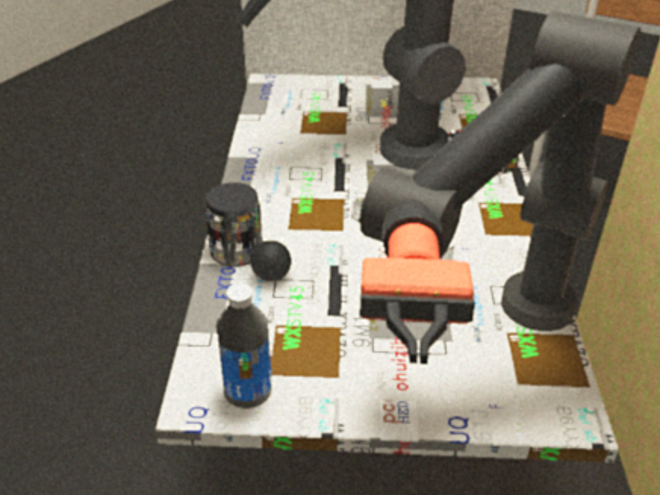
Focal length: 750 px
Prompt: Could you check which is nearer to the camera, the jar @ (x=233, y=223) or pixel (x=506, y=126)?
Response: pixel (x=506, y=126)

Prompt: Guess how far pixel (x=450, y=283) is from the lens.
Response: 67.9 cm

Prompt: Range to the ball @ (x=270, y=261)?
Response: 114.1 cm

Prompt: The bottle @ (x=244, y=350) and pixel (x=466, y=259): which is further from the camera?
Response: pixel (x=466, y=259)

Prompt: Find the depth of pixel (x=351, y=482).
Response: 181.1 cm

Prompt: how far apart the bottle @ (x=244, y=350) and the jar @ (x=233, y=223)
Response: 29.3 cm

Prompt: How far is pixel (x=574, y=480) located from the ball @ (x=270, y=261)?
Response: 111.3 cm

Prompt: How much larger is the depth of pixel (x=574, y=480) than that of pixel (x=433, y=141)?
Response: 36.4 cm

